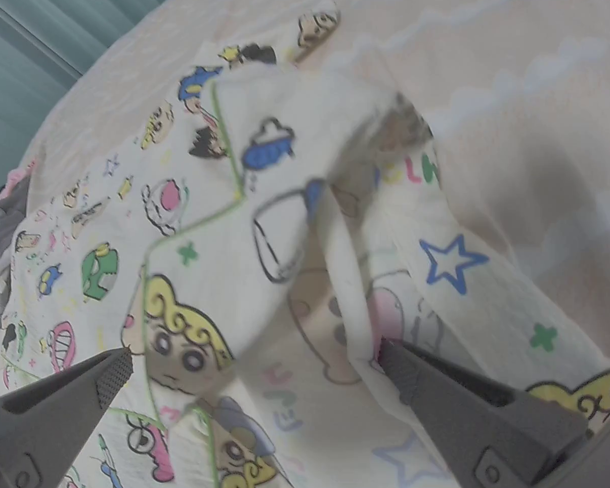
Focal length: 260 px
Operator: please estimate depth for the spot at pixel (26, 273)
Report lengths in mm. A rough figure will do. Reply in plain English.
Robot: Estimated at 203 mm.
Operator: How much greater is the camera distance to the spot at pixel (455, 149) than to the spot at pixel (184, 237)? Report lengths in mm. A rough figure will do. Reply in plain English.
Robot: Close to 24 mm.
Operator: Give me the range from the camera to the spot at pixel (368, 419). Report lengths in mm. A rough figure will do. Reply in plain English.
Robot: Roughly 85 mm.
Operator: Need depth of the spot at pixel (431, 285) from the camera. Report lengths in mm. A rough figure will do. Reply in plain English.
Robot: About 92 mm from the camera.
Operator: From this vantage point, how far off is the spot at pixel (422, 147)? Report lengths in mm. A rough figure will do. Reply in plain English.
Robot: 101 mm from the camera.
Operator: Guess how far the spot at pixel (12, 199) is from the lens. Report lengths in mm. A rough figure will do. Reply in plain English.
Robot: Maybe 323 mm.
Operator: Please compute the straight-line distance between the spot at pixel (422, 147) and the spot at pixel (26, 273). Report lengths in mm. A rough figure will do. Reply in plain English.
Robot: 400 mm
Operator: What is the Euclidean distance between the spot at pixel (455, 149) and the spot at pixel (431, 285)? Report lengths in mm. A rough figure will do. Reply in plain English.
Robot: Around 64 mm.
